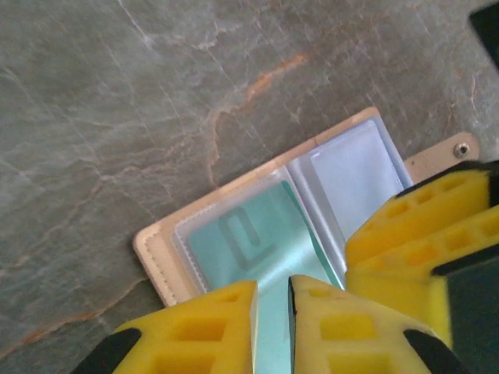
What is the remaining forward travel for the fingers to reach the teal credit card? I need it in cm. No need to be exact. About 5 cm
Does the hand's line of travel pass the teal credit card at a distance of 3 cm or less? Reply YES or NO. YES
